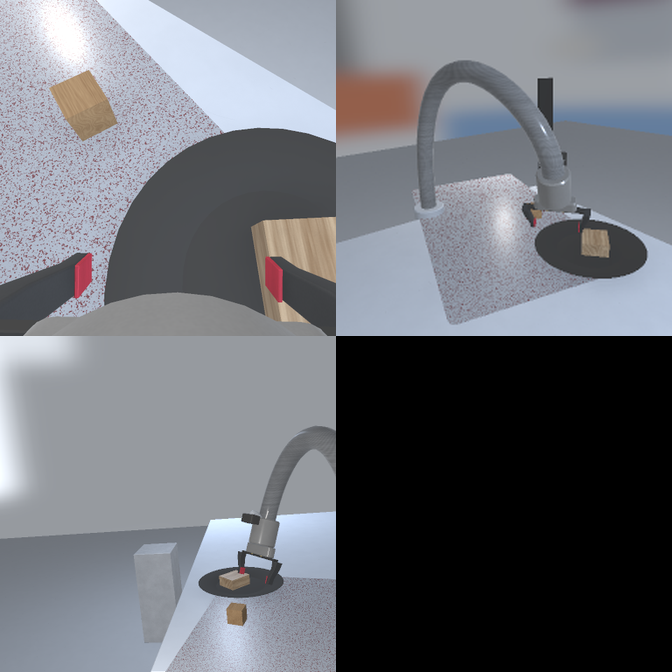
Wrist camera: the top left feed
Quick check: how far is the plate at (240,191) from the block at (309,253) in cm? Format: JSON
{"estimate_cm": 6.4}

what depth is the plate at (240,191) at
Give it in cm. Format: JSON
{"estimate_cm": 19.4}

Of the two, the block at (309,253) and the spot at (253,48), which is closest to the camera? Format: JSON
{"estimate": "block at (309,253)"}

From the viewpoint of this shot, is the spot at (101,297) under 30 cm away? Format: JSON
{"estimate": true}

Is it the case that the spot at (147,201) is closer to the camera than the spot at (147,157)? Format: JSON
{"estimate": true}

